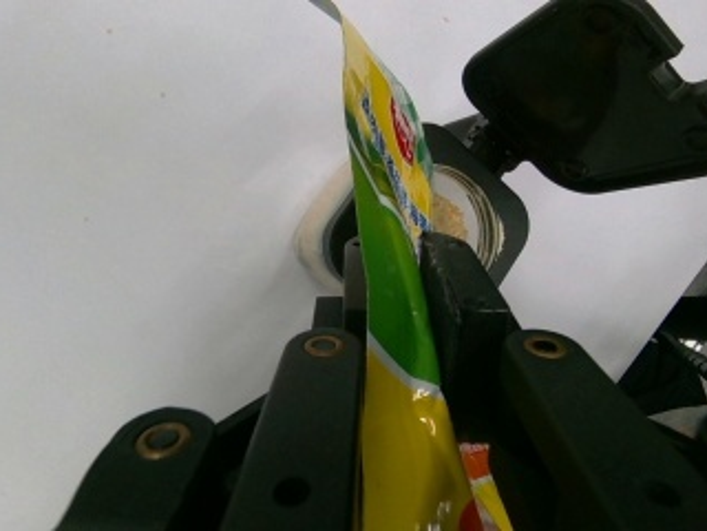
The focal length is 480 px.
point (292, 375) vs the small black container at (462, 217), which is further away Answer: the small black container at (462, 217)
whats closer to the camera point (571, 226) or point (248, 133) Answer: point (248, 133)
how far the small black container at (462, 217) from point (248, 133) Answer: 12.0 cm
Tell me: point (87, 299) or point (423, 397), which is nearer the camera? Answer: point (423, 397)
